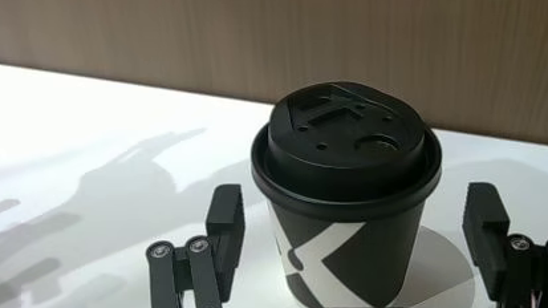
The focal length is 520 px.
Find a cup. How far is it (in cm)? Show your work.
Location: (346, 159)
Endpoints: (266, 195), (427, 195)
Apparent size = 427 − 266 = 161 px
Actual size ≈ 6.9 cm
Depth = focal length × actual size / apparent size = 520 × 6.9 / 161 = 22.3 cm
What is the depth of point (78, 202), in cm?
36.3
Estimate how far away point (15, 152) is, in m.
0.42
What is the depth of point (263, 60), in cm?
45.7
